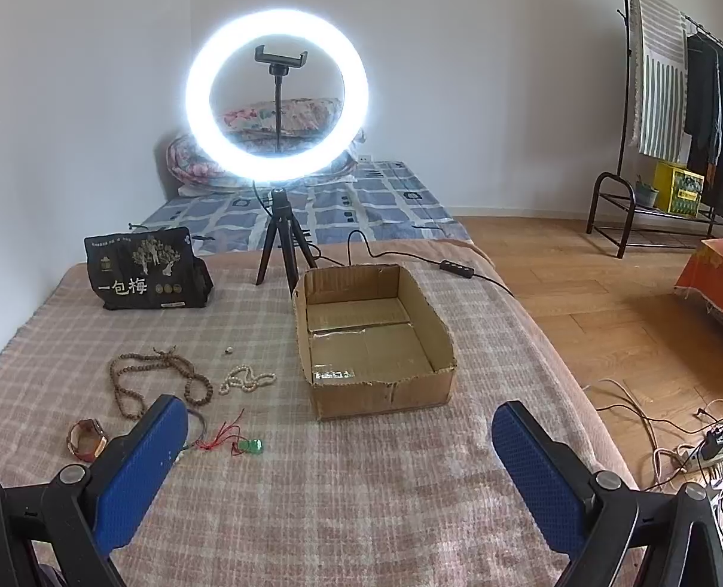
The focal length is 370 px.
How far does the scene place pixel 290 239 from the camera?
0.585m

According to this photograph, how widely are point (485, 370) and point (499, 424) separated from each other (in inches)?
15.48

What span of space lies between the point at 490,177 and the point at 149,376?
191.7 cm

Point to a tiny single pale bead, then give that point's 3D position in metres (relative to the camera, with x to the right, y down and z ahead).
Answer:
(228,351), at (-0.191, 0.084, 0.503)

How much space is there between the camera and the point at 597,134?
1.734 m

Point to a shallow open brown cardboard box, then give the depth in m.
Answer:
(373, 339), 0.523 m

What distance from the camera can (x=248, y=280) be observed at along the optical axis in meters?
0.688

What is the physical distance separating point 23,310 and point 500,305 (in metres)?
0.953

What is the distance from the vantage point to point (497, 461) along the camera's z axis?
1.121ft

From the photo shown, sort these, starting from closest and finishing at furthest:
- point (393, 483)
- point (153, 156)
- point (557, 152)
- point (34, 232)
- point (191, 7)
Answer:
point (393, 483) < point (34, 232) < point (153, 156) < point (191, 7) < point (557, 152)

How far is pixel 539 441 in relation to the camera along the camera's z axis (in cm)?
8.2

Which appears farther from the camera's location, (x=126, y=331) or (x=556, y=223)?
(x=556, y=223)

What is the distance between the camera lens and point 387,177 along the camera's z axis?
1478 mm

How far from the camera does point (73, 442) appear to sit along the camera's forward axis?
1.062 ft

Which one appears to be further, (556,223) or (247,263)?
(556,223)

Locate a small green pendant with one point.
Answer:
[250,447]

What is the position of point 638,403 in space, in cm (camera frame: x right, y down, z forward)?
(78.1, 30.4, 77.7)

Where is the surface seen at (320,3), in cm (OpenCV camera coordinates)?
(-16.7, -138.4, 134.8)

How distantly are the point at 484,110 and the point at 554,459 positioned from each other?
1.997 meters

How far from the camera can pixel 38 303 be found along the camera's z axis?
58.4cm
